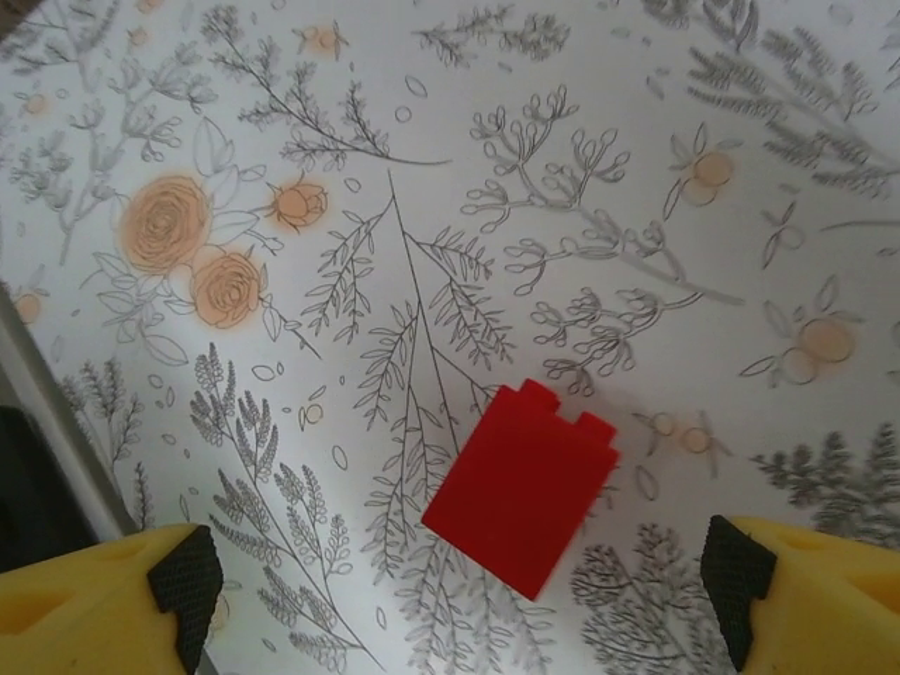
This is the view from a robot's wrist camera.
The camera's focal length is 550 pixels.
How wide is the red lego from the gripper's point of view, in cm? 3.1 cm
How far away does the red lego sit from the point where this was shot, in cm? 12.5 cm
